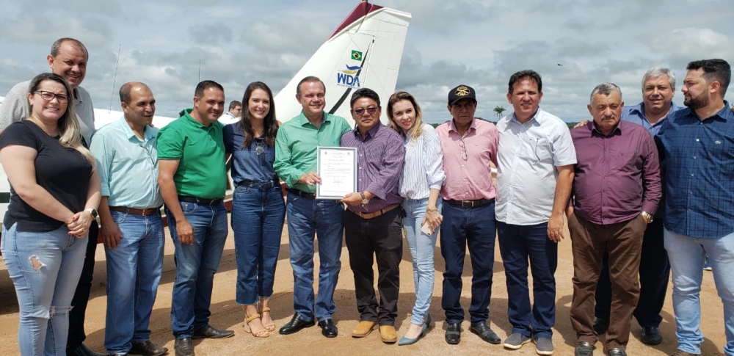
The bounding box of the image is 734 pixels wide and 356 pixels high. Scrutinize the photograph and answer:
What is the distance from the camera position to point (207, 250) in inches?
143

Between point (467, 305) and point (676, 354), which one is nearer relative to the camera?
point (676, 354)

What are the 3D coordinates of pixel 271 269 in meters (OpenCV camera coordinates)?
(-0.82, 0.79, 3.92)

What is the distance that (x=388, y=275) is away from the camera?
3750 mm

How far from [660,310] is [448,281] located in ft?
5.99

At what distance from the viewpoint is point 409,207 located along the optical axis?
3.66 m

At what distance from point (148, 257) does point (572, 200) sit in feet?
10.7

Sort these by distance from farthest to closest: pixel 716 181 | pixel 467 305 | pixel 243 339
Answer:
pixel 467 305 → pixel 243 339 → pixel 716 181

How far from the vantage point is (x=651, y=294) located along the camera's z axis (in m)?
3.86

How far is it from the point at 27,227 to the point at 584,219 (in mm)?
3664

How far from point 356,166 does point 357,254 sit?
0.75 metres

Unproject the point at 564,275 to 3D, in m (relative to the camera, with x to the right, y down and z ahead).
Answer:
(2.61, 1.29, 6.02)

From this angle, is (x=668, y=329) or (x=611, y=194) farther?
(x=668, y=329)

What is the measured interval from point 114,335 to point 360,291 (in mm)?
1875

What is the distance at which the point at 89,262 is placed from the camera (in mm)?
3365

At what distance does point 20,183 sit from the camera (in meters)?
2.48

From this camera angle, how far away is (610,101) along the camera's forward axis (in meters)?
3.25

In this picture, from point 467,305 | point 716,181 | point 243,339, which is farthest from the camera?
point 467,305

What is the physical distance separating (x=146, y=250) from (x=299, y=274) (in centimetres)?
120

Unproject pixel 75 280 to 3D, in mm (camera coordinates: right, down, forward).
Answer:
(-1838, 644, 2883)

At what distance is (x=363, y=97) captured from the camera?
11.6ft

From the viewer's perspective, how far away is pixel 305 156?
3.65 meters

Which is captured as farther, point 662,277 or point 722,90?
point 662,277
